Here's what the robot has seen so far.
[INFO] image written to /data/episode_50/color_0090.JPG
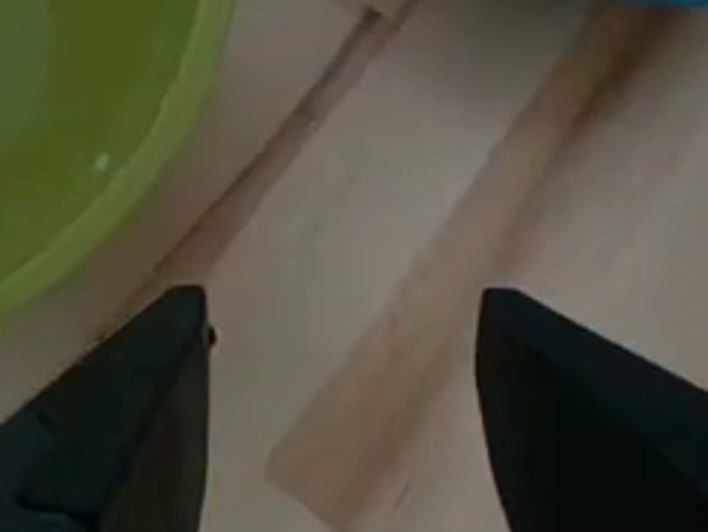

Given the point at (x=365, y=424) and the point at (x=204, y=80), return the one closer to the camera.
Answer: point at (x=204, y=80)
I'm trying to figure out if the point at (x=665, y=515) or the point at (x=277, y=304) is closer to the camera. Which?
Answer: point at (x=665, y=515)
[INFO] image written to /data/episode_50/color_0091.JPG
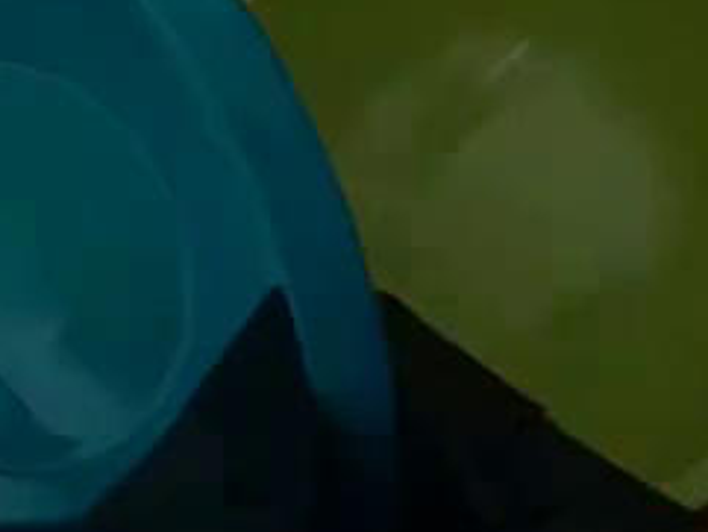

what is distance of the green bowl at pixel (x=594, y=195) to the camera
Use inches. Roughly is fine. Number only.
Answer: 11
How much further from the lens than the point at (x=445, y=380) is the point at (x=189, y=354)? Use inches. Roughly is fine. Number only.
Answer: 2
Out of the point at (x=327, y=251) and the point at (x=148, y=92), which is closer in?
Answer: point at (x=327, y=251)
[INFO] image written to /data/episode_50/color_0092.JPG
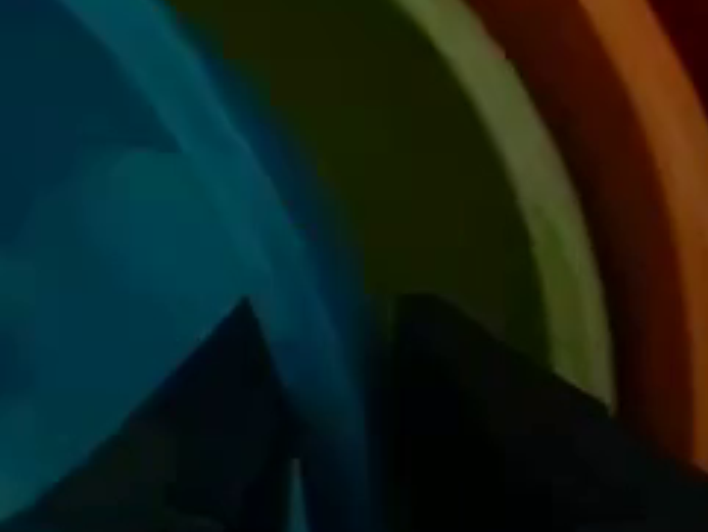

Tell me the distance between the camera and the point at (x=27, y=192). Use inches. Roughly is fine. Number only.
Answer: 5
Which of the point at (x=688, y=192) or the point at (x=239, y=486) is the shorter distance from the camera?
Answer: point at (x=239, y=486)
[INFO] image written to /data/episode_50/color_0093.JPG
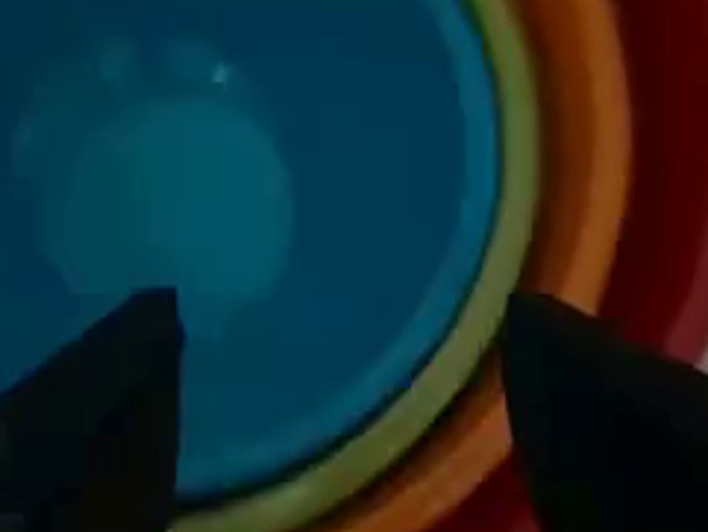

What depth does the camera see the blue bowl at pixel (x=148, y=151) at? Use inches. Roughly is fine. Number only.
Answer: 10
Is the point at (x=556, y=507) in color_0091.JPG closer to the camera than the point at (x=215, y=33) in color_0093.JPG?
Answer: Yes
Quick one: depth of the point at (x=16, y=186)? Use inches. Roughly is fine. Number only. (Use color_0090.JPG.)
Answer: 10
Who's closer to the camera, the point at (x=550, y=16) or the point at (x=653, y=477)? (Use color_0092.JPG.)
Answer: point at (x=653, y=477)
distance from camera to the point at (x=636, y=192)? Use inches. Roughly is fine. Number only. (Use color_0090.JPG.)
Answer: 11
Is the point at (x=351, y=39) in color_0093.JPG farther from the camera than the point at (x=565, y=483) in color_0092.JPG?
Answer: Yes
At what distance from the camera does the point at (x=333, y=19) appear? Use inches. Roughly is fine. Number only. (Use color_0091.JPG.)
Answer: 11
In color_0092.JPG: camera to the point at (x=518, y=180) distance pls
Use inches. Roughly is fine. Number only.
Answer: 5
